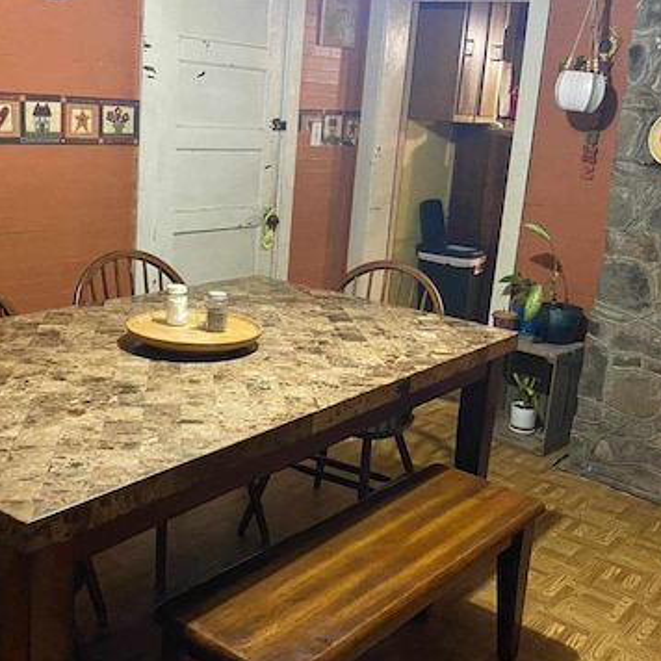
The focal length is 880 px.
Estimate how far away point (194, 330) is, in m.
2.198
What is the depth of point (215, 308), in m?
2.238
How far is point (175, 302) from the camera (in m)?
2.275
